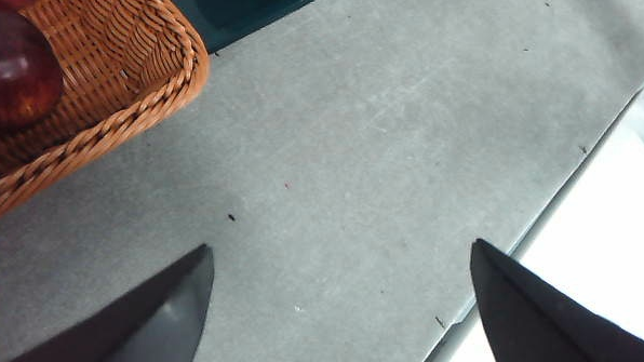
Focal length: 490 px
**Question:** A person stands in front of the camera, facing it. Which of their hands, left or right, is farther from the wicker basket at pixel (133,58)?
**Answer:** Left

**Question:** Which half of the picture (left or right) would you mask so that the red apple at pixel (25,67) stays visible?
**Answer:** Right

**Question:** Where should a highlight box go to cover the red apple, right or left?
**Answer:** Left

